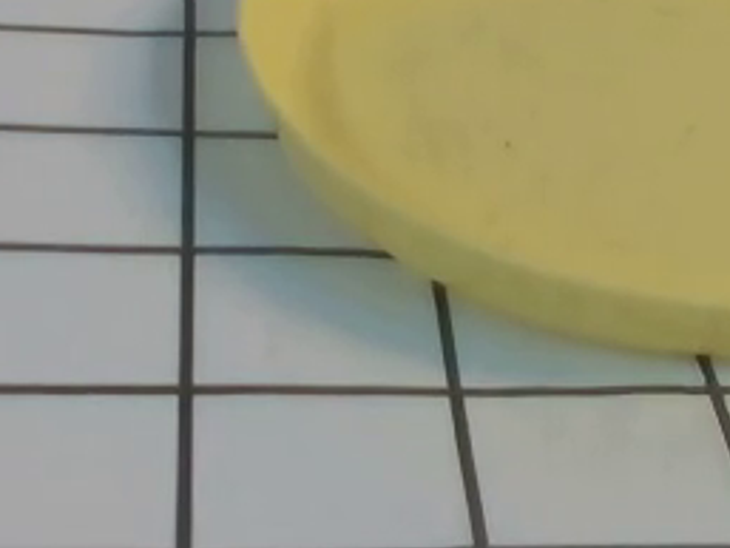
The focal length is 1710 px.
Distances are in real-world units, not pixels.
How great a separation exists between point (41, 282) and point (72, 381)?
0.028m

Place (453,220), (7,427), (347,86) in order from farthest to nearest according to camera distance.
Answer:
(347,86), (453,220), (7,427)

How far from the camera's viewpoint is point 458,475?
0.954 ft

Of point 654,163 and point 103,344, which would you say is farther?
point 654,163

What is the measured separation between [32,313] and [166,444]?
0.043 meters

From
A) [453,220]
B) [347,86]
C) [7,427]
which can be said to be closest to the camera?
[7,427]

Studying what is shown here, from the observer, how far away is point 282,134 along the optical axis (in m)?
0.342

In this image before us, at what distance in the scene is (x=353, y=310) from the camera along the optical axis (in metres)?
0.324

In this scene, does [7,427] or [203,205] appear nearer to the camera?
[7,427]

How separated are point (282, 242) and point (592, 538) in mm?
94

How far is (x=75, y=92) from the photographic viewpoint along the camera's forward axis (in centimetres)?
37.6

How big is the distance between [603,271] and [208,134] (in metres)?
0.090

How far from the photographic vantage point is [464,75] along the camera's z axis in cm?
38.4

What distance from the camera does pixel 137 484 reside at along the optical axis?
0.936 ft

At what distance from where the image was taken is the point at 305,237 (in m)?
0.340

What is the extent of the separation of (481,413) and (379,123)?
0.286 feet

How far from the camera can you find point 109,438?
0.962 feet

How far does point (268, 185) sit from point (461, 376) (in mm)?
67

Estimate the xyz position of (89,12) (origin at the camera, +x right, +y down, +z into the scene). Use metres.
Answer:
(-0.063, -0.059, 0.401)

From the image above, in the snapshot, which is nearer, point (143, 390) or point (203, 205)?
point (143, 390)

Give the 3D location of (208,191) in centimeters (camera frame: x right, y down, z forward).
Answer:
(-3.1, -1.7, 35.0)

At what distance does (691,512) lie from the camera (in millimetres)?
286

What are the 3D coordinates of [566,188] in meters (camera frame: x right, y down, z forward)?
(0.042, -0.018, 0.354)
